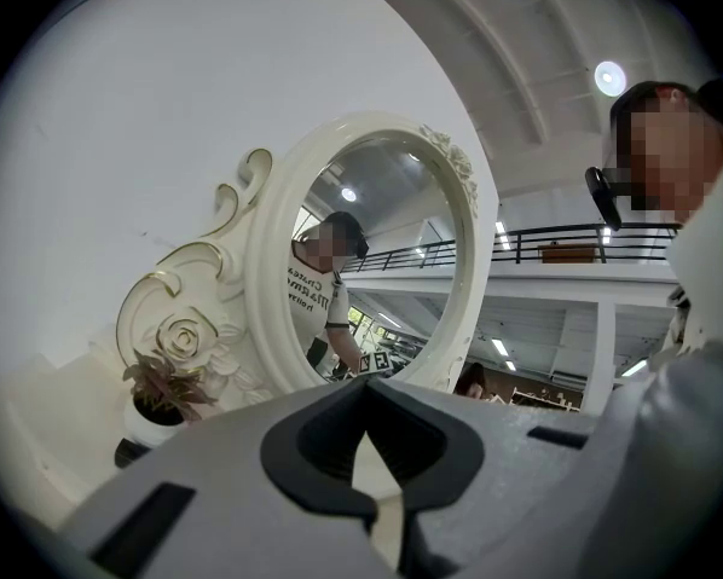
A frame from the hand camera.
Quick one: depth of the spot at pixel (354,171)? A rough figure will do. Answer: 0.29 m
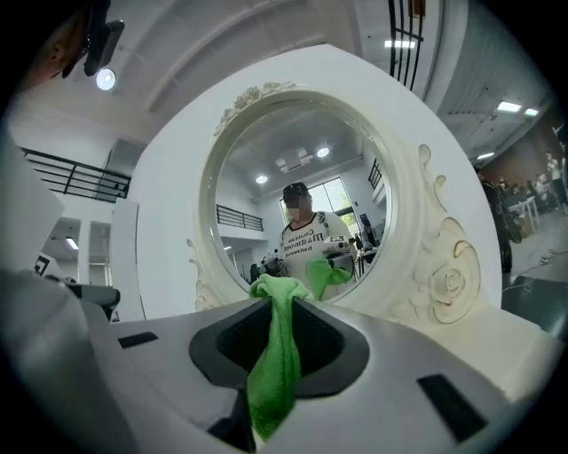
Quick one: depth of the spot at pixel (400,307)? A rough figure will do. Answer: 0.15 m
